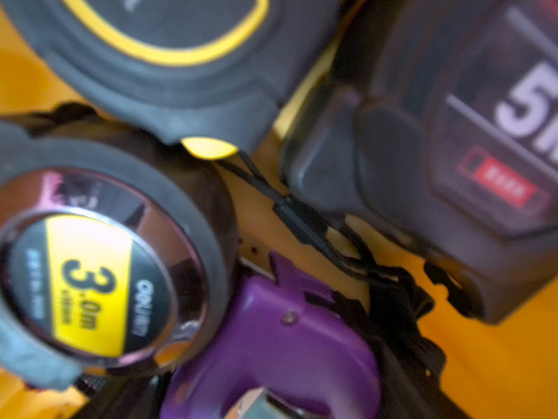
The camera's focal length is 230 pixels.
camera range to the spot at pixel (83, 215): 43 mm
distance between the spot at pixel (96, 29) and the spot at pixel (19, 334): 64 mm
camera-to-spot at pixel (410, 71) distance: 45 mm
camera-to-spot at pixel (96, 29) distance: 39 mm
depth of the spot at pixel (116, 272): 47 mm
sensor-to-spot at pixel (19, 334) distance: 52 mm
